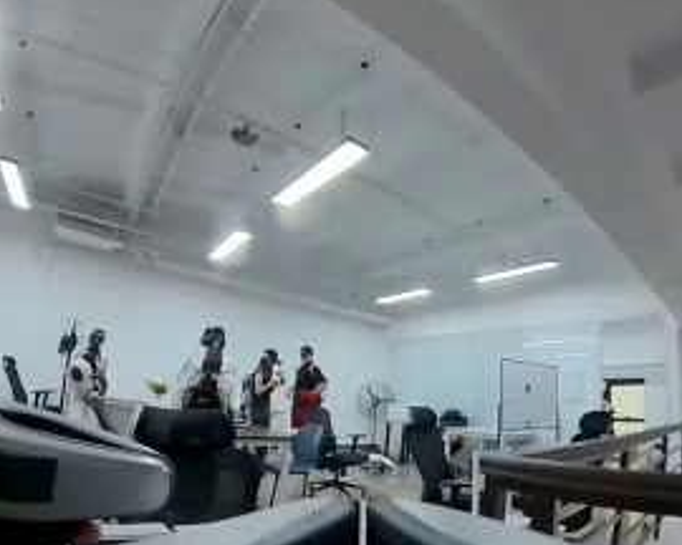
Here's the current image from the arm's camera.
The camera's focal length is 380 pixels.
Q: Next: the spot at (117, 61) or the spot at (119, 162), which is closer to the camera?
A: Looks like the spot at (117, 61).
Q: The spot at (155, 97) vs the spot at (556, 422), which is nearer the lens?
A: the spot at (155, 97)
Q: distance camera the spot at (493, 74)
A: Roughly 1.16 meters.
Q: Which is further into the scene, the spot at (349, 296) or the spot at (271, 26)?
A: That's the spot at (349, 296).
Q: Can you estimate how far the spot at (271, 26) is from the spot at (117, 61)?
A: They're about 1.29 meters apart.
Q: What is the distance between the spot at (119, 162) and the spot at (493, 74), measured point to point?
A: Around 4.21 meters, point to point.
